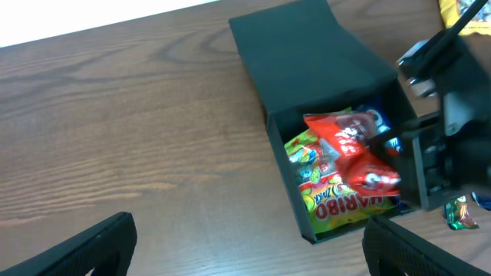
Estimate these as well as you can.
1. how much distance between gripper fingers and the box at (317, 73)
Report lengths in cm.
34.5 cm
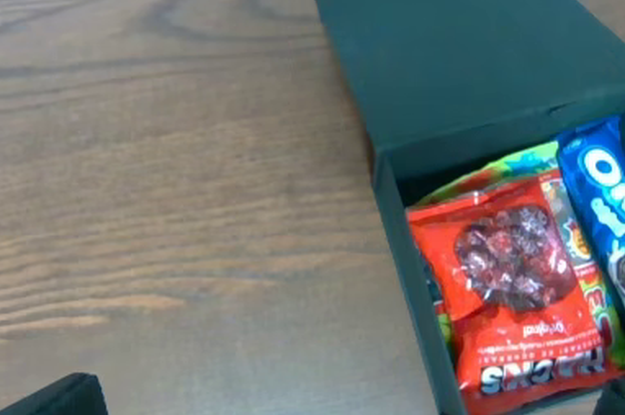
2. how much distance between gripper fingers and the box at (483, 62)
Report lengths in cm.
34.6 cm
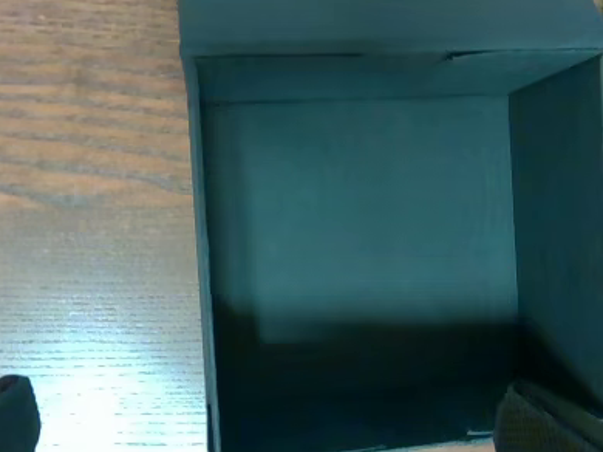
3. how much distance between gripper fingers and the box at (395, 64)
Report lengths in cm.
18.8 cm
